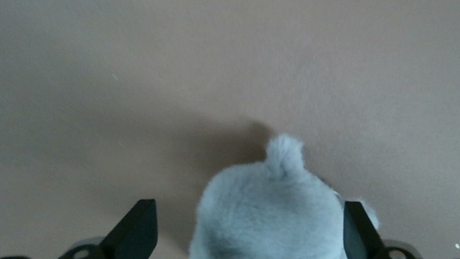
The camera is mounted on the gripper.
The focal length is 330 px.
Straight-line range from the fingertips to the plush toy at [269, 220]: 0.4in.
